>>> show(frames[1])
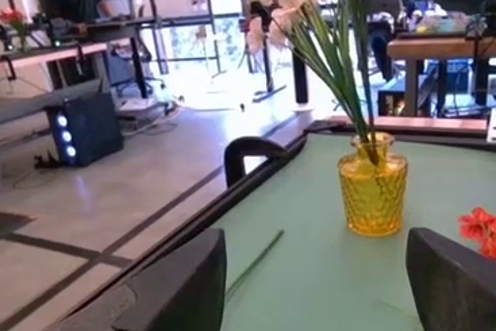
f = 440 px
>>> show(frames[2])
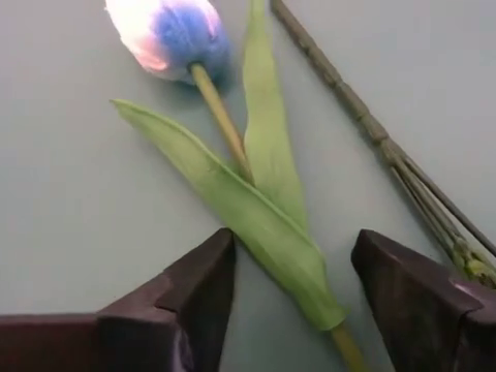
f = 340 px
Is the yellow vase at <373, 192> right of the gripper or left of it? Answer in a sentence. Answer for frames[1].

I'd say right.

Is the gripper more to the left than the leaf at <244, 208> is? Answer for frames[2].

no

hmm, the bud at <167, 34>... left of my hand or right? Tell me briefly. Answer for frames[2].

Going by the photo, left.

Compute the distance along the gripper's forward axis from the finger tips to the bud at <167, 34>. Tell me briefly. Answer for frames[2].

Around 16 mm to go.

